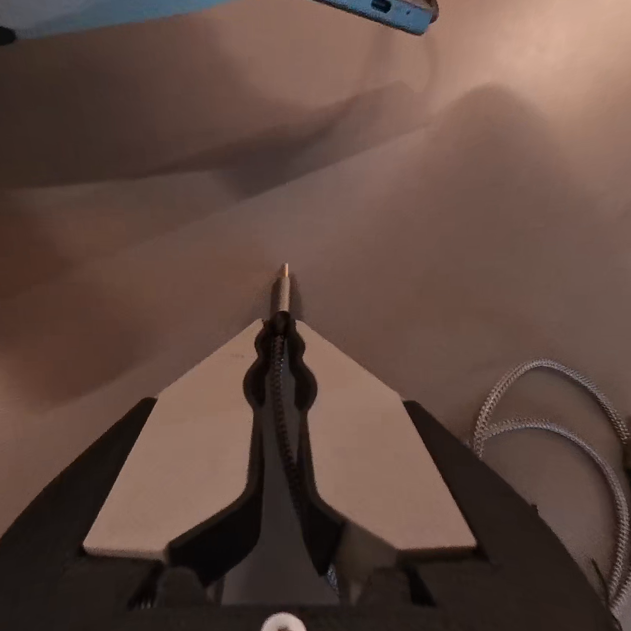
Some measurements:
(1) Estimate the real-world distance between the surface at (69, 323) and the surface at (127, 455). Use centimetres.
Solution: 8.0cm
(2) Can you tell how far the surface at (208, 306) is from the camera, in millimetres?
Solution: 150mm
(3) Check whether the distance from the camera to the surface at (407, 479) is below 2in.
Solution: No
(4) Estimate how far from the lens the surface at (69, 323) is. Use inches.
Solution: 5.2in
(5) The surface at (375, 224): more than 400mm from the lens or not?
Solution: No
